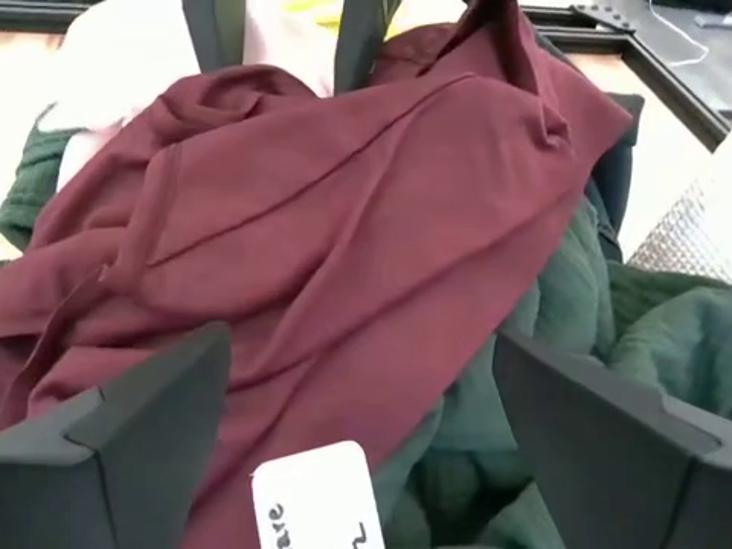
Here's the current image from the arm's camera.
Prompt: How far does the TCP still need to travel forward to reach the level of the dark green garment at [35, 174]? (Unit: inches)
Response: 4.1

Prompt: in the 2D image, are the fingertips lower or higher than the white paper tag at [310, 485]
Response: higher

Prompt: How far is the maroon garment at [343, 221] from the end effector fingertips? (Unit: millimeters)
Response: 57

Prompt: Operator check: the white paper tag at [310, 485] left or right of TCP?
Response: left

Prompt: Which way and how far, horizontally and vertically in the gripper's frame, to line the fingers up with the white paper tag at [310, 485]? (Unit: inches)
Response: left 0.4 and down 1.6

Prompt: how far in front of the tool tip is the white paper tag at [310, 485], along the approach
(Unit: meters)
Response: 0.005

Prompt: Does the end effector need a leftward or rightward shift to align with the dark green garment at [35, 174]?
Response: left

